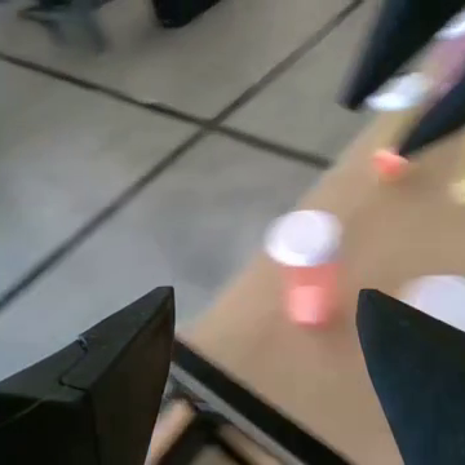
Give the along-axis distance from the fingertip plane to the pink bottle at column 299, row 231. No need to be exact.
about 8 cm
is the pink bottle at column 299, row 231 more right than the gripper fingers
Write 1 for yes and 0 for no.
1
